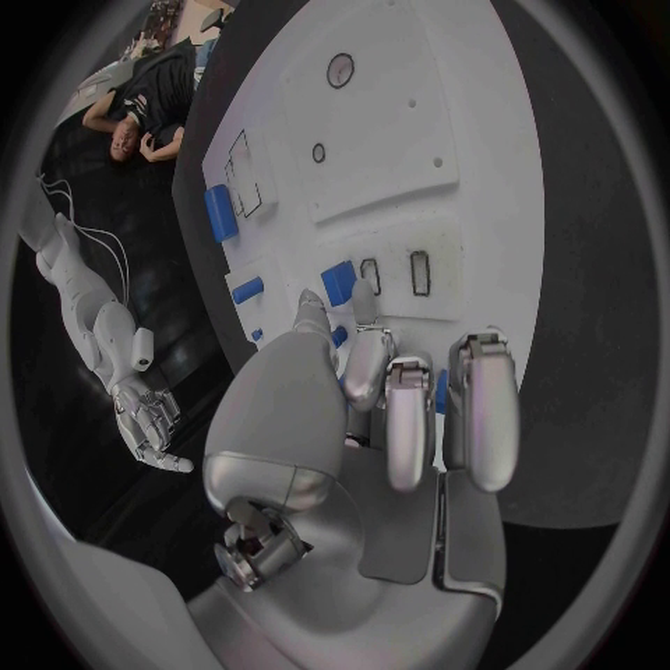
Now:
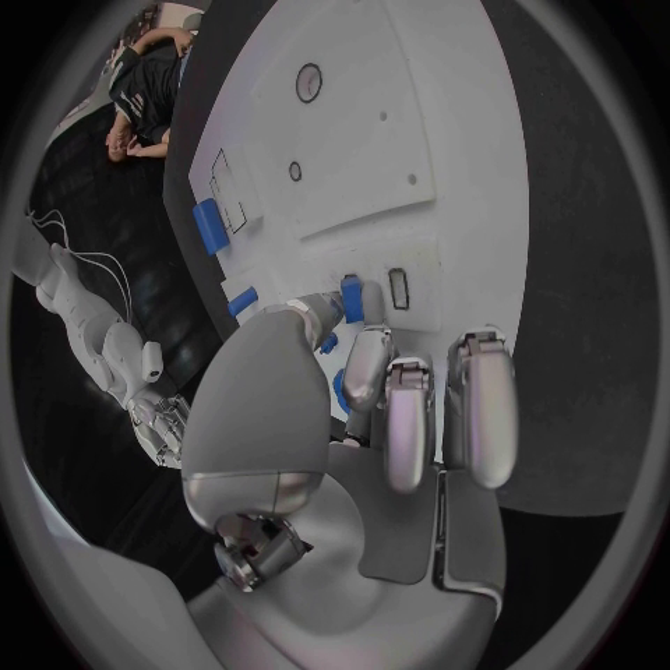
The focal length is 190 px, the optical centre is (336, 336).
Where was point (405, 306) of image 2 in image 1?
[425, 292]
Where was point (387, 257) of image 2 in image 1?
[409, 240]
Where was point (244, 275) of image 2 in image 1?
[251, 265]
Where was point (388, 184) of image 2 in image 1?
[414, 166]
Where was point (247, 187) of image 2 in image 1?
[265, 171]
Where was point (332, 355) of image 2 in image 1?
[341, 350]
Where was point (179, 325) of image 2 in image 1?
[176, 325]
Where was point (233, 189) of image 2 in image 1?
[251, 170]
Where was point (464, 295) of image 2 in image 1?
[485, 281]
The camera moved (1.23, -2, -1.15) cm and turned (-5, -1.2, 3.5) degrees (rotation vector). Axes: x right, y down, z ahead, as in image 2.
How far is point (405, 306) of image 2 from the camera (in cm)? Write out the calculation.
In image 1: (425, 292)
Lens distortion: too large to triangulate
Depth ≈ 12.1 cm
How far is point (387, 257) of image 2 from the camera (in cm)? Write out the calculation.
In image 1: (409, 240)
Lens distortion: too large to triangulate
Depth ≈ 11.2 cm
